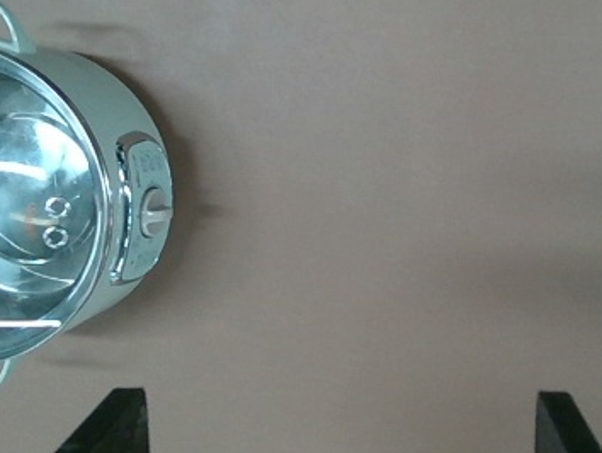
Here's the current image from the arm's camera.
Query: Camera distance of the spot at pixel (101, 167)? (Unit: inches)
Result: Approximately 19.8 inches.
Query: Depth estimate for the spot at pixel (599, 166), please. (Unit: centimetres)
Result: Approximately 55.7 centimetres.
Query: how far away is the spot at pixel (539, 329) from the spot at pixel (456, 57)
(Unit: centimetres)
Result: Approximately 26.0 centimetres.
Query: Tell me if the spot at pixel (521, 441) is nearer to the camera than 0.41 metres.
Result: No.
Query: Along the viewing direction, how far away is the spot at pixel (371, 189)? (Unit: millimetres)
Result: Approximately 597 millimetres.
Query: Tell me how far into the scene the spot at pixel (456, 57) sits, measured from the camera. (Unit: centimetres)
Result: Approximately 56.3 centimetres.
